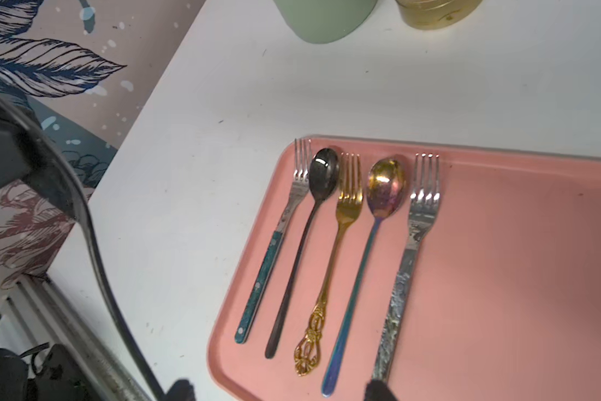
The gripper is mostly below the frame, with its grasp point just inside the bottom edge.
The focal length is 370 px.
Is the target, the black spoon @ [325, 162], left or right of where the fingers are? right
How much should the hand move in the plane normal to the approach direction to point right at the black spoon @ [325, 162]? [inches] The sideways and vertical offset from the gripper's axis to the black spoon @ [325, 162] is 2.0in to the right and 2.7in down.
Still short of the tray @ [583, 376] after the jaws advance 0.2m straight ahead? no
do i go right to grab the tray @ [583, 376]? yes
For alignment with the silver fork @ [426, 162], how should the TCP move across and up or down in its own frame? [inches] The gripper should go 5.6in to the right and 1.9in down.
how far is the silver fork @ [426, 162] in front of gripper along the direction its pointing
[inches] That'd be 10.6in.
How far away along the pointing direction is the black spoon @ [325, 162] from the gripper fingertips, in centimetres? 31.3cm ahead.
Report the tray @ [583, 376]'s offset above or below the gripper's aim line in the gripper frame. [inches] The gripper's vertical error to the tray @ [583, 376], expressed in its own frame, is 4.9in down.
